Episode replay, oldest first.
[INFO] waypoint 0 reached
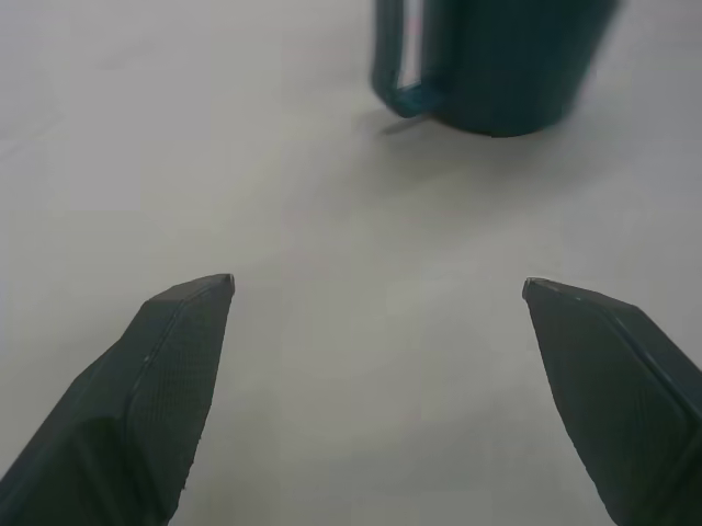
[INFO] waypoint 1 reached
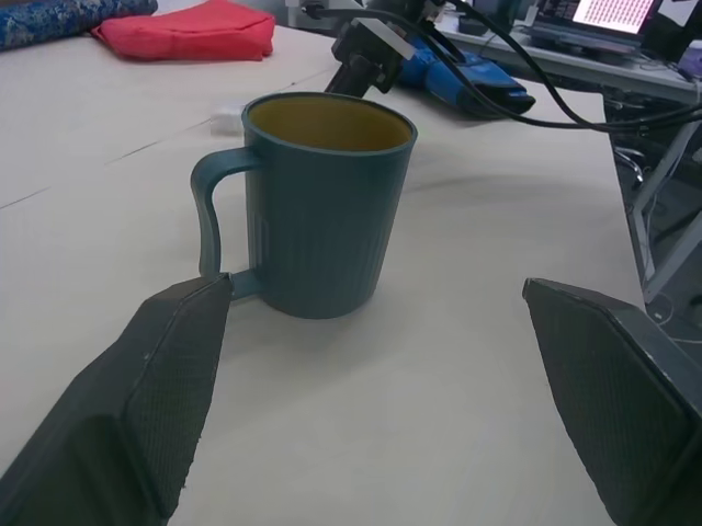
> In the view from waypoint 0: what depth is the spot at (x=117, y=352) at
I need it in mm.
64 millimetres
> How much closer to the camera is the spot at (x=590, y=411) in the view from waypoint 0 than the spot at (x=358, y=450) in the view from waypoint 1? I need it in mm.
94 millimetres
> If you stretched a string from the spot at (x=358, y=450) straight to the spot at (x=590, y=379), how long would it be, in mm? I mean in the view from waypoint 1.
114 millimetres
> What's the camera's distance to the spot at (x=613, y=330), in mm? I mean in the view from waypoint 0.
70 millimetres
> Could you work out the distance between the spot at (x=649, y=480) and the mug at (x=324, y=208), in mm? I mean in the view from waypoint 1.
142 millimetres
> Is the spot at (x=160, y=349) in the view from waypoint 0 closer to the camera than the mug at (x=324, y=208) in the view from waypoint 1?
Yes
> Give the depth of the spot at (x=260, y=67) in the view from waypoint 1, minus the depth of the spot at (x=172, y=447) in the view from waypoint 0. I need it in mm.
511 millimetres
